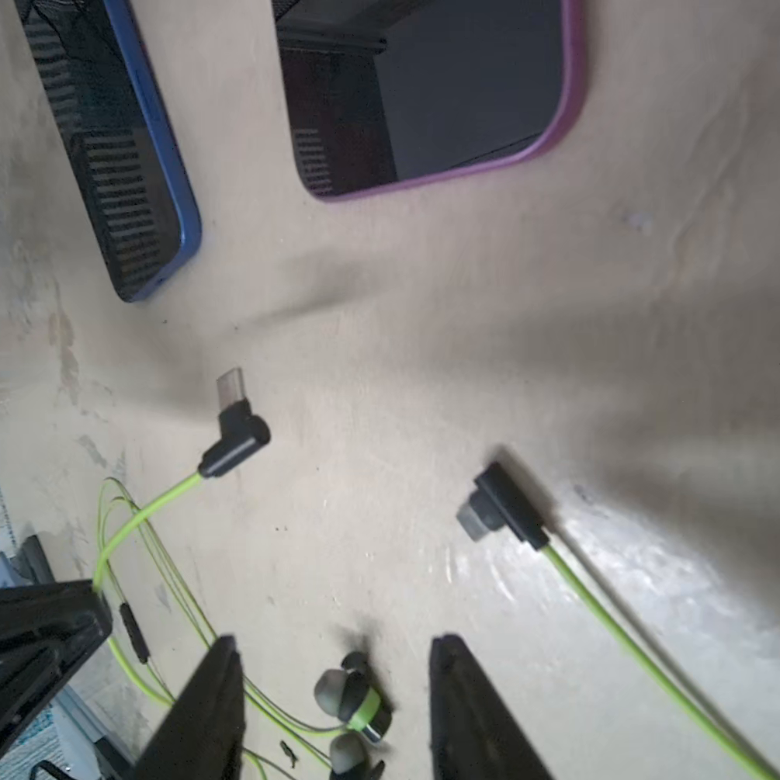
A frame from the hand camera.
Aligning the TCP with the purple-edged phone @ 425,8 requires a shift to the right.
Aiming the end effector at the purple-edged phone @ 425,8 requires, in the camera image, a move up.
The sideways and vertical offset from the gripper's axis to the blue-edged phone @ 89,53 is 0.097 m left and 0.101 m up.
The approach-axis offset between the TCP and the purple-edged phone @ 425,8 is 0.068 m.
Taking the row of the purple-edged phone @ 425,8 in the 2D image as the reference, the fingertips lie below it.
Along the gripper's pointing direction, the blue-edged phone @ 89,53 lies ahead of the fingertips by 0.168 m.
